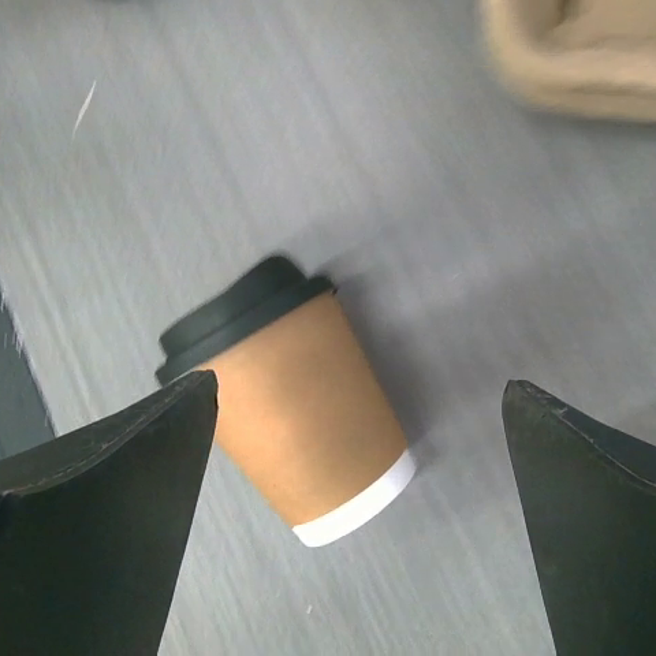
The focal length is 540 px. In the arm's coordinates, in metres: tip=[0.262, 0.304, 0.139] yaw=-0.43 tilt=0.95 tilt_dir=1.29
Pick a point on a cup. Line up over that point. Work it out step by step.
Cup: pixel (308, 424)
Spot straight below the gripper: (411, 376)
Error right in the image ≈ -0.032 m
Error up in the image ≈ -0.016 m
Image right, in the arm's axes = (cos(yaw), sin(yaw)) = (cos(-0.43), sin(-0.43)) = (0.909, -0.417)
Image up, in the arm's axes = (-sin(yaw), cos(yaw)) = (0.417, 0.909)
Move = error right × image right + error up × image up = -0.032 × (0.909, -0.417) + (-0.016) × (0.417, 0.909) = (-0.036, -0.001) m
Goal = tip + move = (0.262, 0.304) + (-0.036, -0.001) = (0.226, 0.303) m
Length of the move = √((-0.036)² + (-0.001)²) = 0.036 m
Already lined up (within 0.02 m)? 0.036 ≥ 0.02, so no
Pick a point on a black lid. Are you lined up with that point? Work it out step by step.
Black lid: pixel (275, 286)
Spot straight below the gripper: (411, 376)
Error right in the image ≈ -0.047 m
Error up in the image ≈ 0.039 m
Image right, in the arm's axes = (cos(yaw), sin(yaw)) = (cos(-0.43), sin(-0.43)) = (0.909, -0.417)
Image up, in the arm's axes = (-sin(yaw), cos(yaw)) = (0.417, 0.909)
Move = error right × image right + error up × image up = -0.047 × (0.909, -0.417) + 0.039 × (0.417, 0.909) = (-0.026, 0.055) m
Goal = tip + move = (0.262, 0.304) + (-0.026, 0.055) = (0.236, 0.359) m
Length of the move = √((-0.026)² + 0.055²) = 0.061 m
Lined up (within 0.02 m)? 0.061 ≥ 0.02, so no
